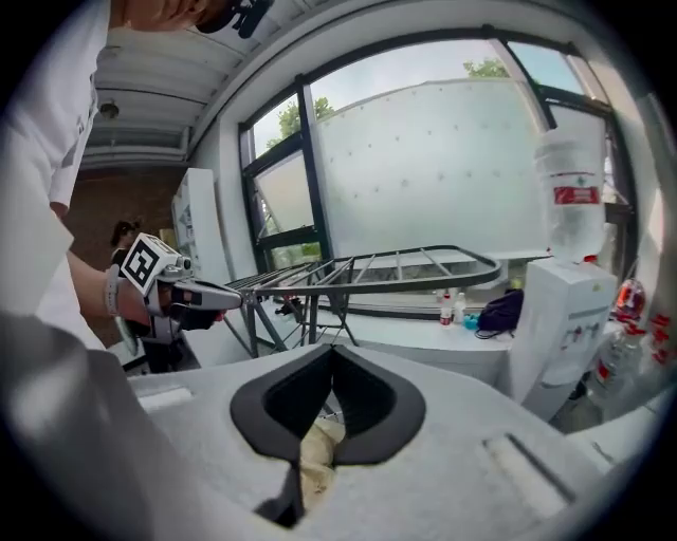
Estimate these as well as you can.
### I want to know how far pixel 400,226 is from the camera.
38.8 in

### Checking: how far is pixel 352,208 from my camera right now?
43.6 in

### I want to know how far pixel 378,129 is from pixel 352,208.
23.2 in

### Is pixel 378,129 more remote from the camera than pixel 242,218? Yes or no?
No

